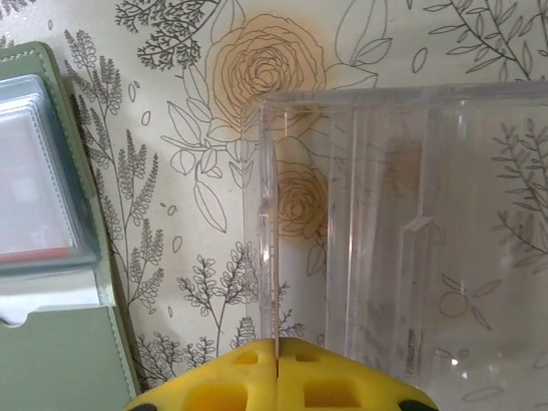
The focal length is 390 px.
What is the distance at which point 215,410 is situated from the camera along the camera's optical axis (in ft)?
0.235

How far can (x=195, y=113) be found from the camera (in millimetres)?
137

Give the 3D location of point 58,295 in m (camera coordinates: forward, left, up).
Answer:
(0.159, 0.089, -0.037)

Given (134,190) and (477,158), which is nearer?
(477,158)

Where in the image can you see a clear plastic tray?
(419, 219)

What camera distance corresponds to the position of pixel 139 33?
0.442 ft

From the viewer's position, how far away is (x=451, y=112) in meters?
0.122

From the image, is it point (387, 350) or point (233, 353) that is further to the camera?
point (387, 350)

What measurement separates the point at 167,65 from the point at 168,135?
0.024 m

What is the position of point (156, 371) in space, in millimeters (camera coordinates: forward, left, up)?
(165, 50, -71)

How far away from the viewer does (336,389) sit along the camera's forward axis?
0.071 metres

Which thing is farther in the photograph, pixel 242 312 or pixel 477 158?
pixel 242 312

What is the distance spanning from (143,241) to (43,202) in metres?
0.038

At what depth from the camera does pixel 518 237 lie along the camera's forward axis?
0.123 meters

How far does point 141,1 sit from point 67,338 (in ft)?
0.442

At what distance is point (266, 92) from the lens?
0.130 m

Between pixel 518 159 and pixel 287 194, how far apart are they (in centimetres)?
7.3

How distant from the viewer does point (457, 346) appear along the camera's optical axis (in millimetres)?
135
